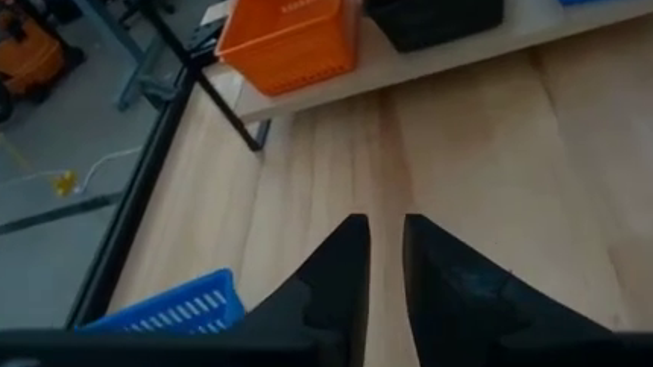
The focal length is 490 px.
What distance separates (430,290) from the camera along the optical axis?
84 mm

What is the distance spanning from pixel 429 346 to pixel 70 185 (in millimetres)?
2597

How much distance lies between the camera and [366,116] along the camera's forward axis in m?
0.45

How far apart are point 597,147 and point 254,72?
0.28m

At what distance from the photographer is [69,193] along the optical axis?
7.820 ft

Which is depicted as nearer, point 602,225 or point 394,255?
point 602,225

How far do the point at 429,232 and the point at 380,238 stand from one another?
26.7 cm

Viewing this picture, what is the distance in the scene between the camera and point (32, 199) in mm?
2498

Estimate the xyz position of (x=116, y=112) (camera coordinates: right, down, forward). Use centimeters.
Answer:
(-115.8, -39.3, 274.2)

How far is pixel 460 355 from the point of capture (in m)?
0.07

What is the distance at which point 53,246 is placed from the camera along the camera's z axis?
214.5 cm

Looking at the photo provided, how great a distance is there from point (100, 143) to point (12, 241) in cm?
61.0

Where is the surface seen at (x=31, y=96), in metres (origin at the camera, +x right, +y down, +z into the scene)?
(-2.007, -0.598, 3.384)

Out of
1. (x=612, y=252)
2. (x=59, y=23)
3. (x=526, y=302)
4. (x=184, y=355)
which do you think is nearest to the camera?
(x=184, y=355)

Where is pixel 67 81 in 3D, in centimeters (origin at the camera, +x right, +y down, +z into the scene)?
(-176.1, -70.2, 337.6)

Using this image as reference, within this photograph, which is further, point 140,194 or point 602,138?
point 140,194

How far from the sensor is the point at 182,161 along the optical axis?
1.744 ft

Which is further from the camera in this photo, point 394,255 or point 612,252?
point 394,255

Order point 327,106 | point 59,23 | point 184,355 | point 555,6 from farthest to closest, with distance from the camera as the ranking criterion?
point 59,23 > point 327,106 > point 555,6 > point 184,355

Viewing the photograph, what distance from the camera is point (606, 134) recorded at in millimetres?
330

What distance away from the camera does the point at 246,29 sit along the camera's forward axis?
0.46 metres

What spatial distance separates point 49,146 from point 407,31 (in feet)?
9.60

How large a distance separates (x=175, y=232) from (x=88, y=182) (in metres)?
2.14
